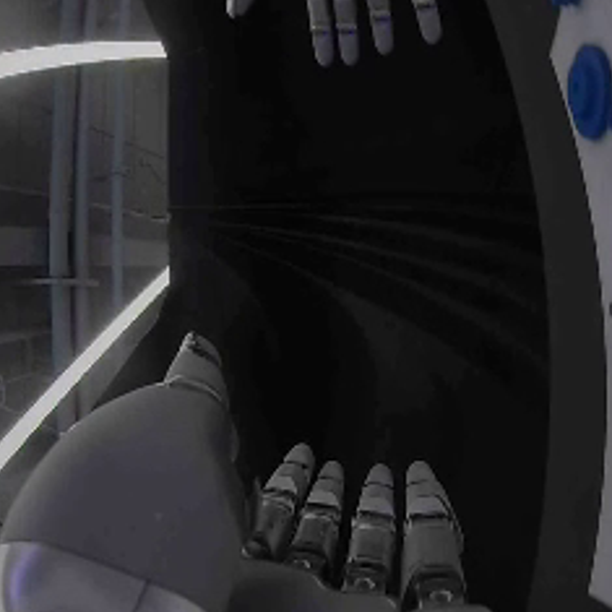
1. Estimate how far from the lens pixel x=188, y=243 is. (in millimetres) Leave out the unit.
1395
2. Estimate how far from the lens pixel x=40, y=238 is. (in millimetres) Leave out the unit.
1913
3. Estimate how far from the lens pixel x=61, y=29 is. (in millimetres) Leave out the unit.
1973
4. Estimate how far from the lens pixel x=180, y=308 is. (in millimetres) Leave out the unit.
1326
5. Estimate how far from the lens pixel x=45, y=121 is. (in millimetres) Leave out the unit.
1899
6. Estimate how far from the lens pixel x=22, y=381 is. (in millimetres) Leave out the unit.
1810
